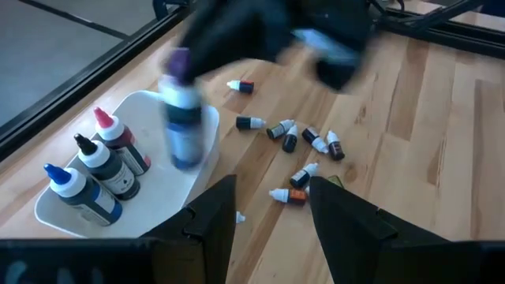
- Is a leftward sweep from the image centre the one that risks meeting the white square tray seen at 170,186?
(A) yes
(B) no
- (A) yes
- Would the white square tray seen at 170,186 be on the left or right hand side of a person facing the camera head-on?
(A) right
(B) left
- (A) right
